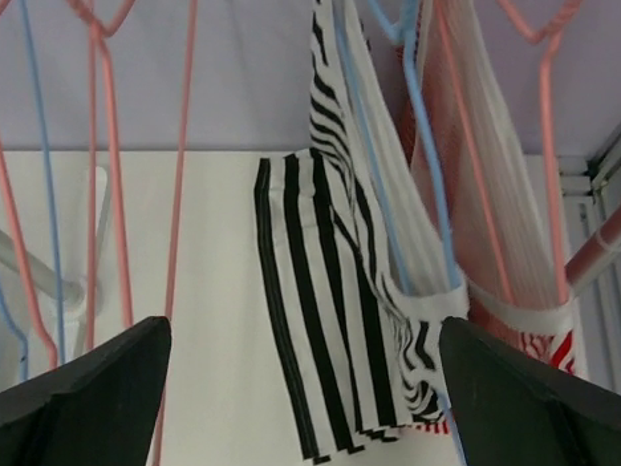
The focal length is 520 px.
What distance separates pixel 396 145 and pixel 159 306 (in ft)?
1.389

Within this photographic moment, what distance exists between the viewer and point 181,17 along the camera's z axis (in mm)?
518

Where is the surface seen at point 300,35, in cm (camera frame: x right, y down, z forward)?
(-1.0, -19.8, 53.0)

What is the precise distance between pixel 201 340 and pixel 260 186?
8.18 inches

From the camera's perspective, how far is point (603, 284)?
623 mm

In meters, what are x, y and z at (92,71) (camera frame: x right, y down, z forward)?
(-0.239, -0.177, 0.574)

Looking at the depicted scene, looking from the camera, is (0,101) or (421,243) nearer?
(421,243)

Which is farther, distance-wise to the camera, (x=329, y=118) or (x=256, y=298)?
(x=256, y=298)

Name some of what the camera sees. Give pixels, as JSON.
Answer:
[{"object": "blue hanger", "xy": [417, 93]}]

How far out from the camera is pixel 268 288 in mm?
622

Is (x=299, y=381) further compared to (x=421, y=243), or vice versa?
(x=299, y=381)

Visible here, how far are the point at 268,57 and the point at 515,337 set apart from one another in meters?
0.402

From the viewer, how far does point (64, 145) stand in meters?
0.726

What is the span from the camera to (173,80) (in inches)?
23.65

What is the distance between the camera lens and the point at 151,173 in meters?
0.706

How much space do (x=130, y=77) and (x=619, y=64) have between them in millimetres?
533

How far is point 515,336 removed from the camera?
0.925 feet

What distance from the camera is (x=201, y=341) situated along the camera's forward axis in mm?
599
